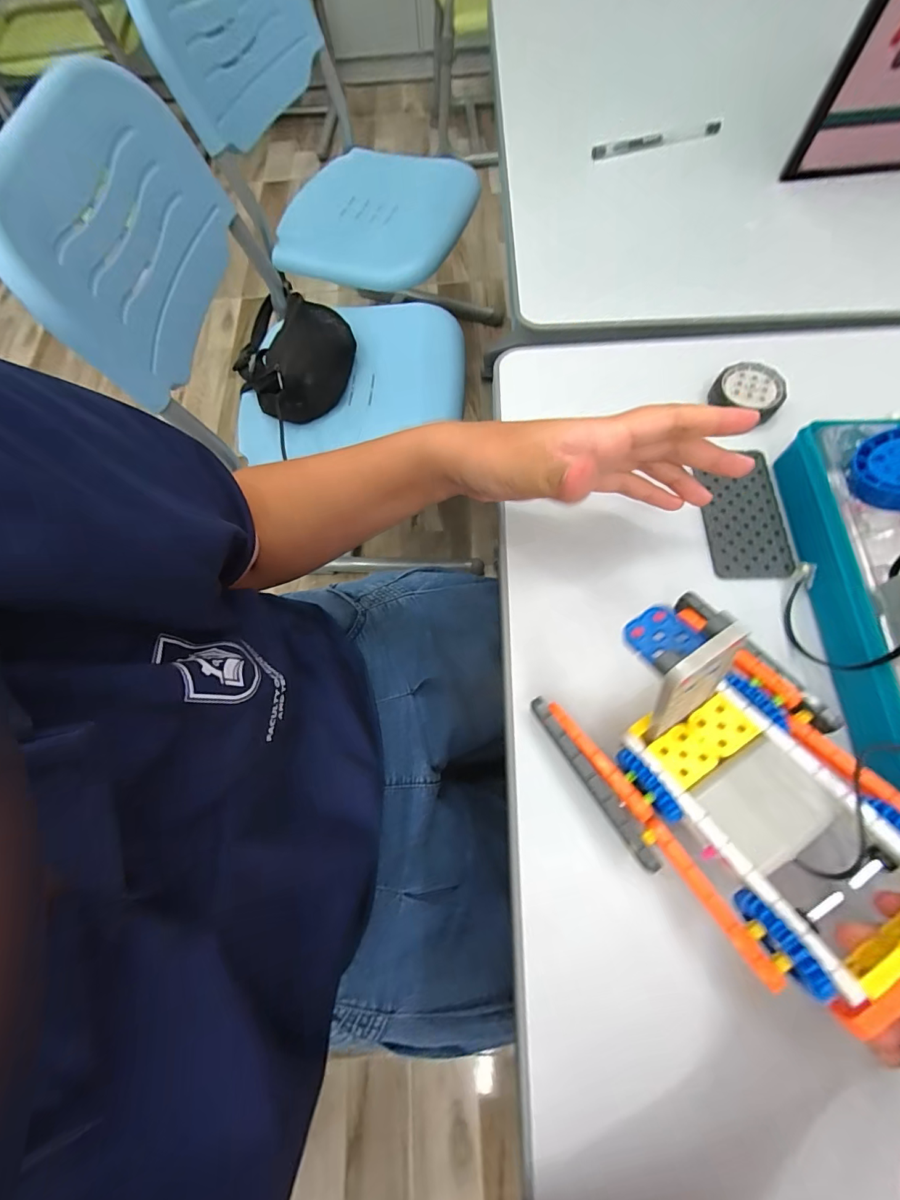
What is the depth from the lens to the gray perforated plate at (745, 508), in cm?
30.4
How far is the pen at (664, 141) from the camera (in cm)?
44.6
